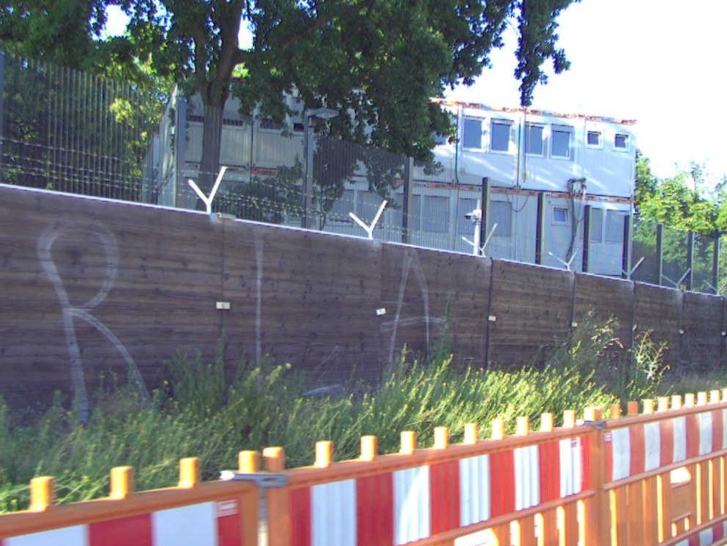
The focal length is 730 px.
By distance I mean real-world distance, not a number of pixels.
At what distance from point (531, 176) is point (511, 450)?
2069 centimetres

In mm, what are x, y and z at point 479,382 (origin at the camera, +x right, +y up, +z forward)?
(1321, -1225, 8683)

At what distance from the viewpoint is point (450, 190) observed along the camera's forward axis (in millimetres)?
26358

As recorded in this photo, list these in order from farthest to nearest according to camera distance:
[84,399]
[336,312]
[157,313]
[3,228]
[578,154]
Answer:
[578,154] → [336,312] → [157,313] → [84,399] → [3,228]

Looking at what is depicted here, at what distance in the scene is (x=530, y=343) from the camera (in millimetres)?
11526

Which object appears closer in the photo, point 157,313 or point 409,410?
point 157,313

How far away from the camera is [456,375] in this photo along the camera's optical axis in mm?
8783

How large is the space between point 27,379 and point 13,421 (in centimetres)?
41

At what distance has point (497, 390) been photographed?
28.9 feet

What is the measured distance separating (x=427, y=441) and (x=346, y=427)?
2.80ft

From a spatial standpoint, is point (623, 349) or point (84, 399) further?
point (623, 349)

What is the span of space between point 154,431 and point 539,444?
190 inches

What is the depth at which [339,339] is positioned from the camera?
27.8 feet

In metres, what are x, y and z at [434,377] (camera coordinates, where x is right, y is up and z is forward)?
(0.83, -1.21, 8.96)

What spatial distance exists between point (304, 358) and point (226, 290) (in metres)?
1.34

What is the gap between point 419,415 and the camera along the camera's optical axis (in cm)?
754

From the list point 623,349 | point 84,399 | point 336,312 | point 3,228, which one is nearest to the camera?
point 3,228

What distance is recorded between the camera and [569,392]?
33.2 feet

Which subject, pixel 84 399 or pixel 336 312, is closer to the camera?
pixel 84 399

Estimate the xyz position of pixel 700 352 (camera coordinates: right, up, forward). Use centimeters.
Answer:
(718, -169, 1706)

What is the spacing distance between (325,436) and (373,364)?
2.33 m

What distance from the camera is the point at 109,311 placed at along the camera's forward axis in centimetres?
619

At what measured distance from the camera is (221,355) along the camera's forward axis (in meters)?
7.14
